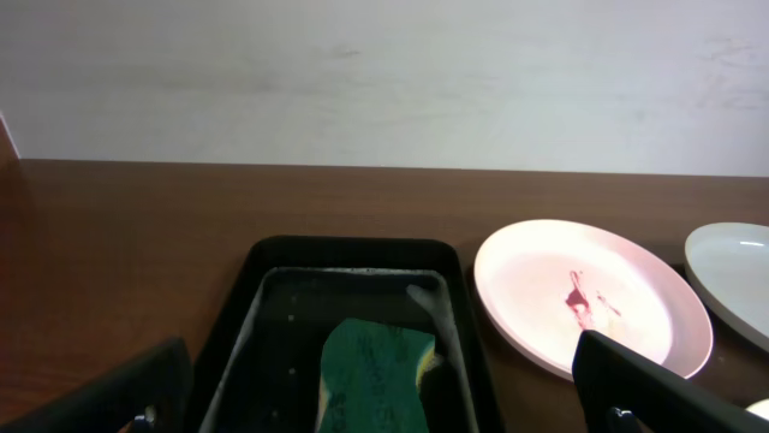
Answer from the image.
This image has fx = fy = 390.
I need to move sideways to line up with the tray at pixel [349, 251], and the move is 3.5 centimeters to the left.
Compared with the fingertips, the sponge sits off to the side by 0.4 centimeters to the left.
For the fingertips to be even with the tray, the arm must advance 25.5 centimeters.
The along-axis distance from the fingertips to the sponge works out to 11.7 centimeters.
